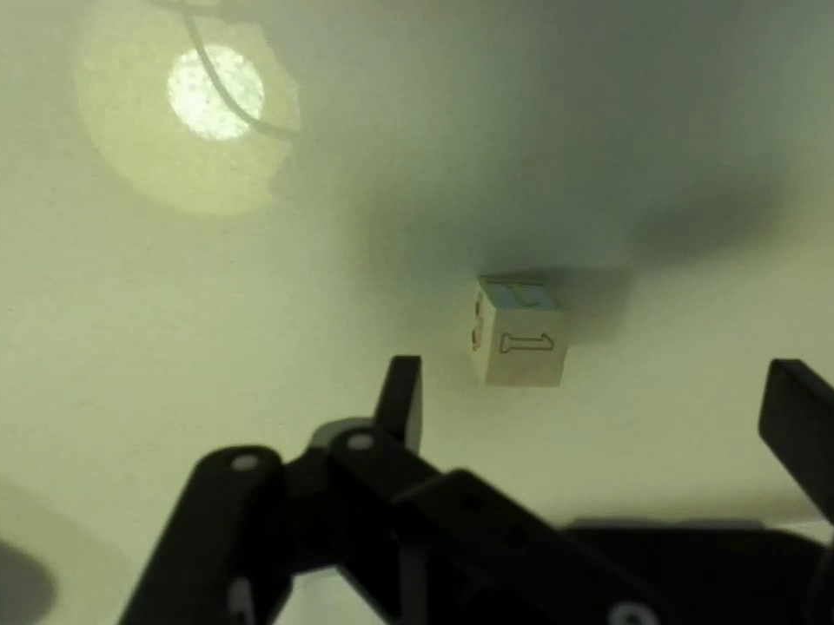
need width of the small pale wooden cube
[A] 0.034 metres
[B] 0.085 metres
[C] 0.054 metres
[A] 0.034 metres
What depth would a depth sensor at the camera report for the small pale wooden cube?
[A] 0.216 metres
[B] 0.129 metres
[A] 0.216 metres
